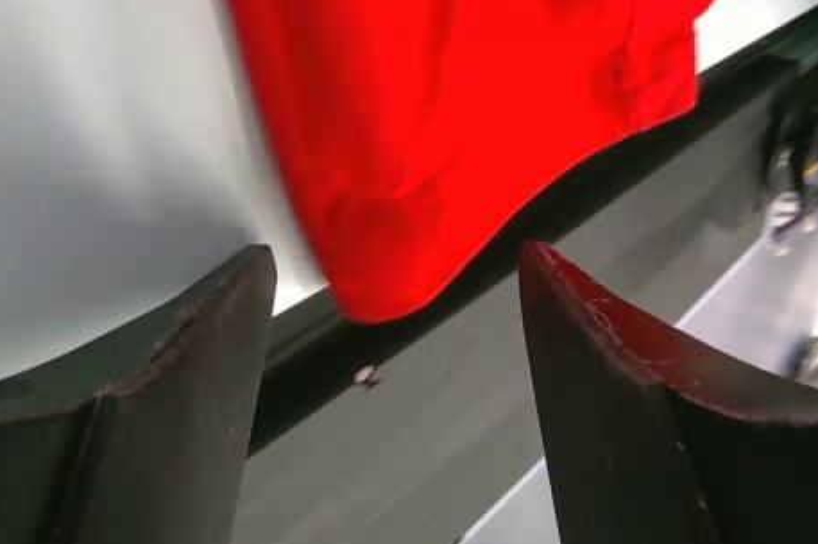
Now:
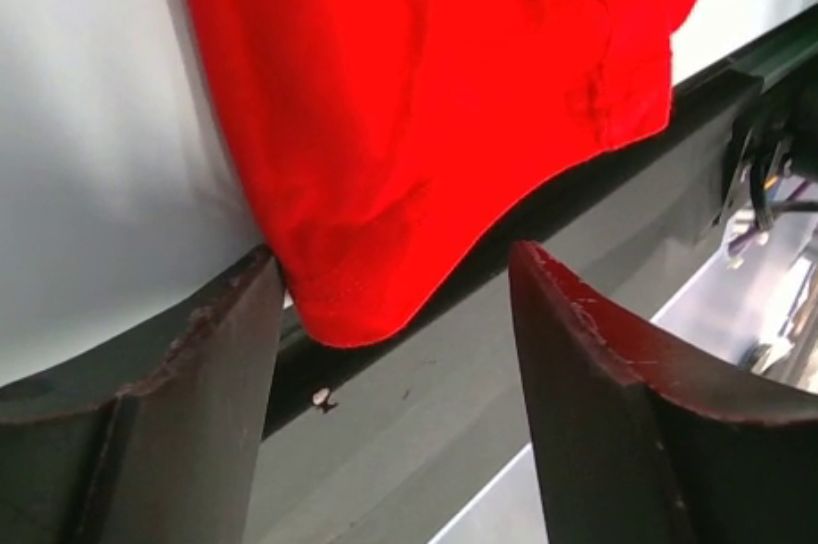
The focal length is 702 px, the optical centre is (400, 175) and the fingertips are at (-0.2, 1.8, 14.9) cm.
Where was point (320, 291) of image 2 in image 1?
[352, 266]
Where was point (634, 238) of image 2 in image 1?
[670, 224]
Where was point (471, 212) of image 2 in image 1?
[501, 192]
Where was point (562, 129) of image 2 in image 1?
[588, 111]
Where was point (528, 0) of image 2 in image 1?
out of view
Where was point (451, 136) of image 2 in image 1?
[479, 119]
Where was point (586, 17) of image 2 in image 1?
[607, 1]
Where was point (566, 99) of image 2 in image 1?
[591, 82]
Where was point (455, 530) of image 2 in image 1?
[502, 513]
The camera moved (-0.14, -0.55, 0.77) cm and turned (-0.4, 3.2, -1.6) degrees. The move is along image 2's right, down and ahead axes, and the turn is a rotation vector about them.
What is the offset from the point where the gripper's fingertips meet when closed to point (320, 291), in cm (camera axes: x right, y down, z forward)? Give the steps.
Same point in image 1: (352, 266)
Lens distortion: small
Corrected for the turn = (352, 266) rotated by (0.4, -3.2, 1.6) degrees = (310, 260)
Parallax in y = 260 − 291 = -31 px
Pixels from centre = 260 − 175 = 85 px
Depth = (focal length × move down − pixels from centre × move ahead) / parallax = (702 × (-0.55) − 85 × 0.77) / (-31) = (-386.1 − 65.45) / (-31) = -451.55 / (-31) = 14.6 cm
Right of the camera = (x − centre x) × depth / focal length = (320 − 400) × 14.6 / 702 = -1.7 cm
Down from the camera = (y − centre y) × depth / focal length = (291 − 175) × 14.6 / 702 = 2.4 cm
From the fingertips = (right, down, depth) − fingertips = (-1.7, 2.4, 14.6) − (-0.2, 1.8, 14.9) = (-1.5, 0.6, -0.3) cm
Is that point where the fingertips would close? yes
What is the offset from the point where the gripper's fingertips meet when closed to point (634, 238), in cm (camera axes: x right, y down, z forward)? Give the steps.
Same point in image 1: (670, 224)
Lens distortion: small
Corrected for the turn = (670, 224) rotated by (0.4, -3.2, 1.6) degrees = (624, 225)
Parallax in y = 225 − 238 = -13 px
Pixels from centre = 225 − 175 = 50 px
Depth = (focal length × move down − pixels from centre × move ahead) / parallax = (702 × (-0.55) − 50 × 0.77) / (-13) = (-386.1 − 38.5) / (-13) = -424.6 / (-13) = 32.7 cm
Right of the camera = (x − centre x) × depth / focal length = (634 − 400) × 32.7 / 702 = 10.9 cm
Down from the camera = (y − centre y) × depth / focal length = (238 − 175) × 32.7 / 702 = 2.9 cm
From the fingertips = (right, down, depth) − fingertips = (10.9, 2.9, 32.7) − (-0.2, 1.8, 14.9) = (11.1, 1.1, 17.8) cm
Is that point where the fingertips would close? no
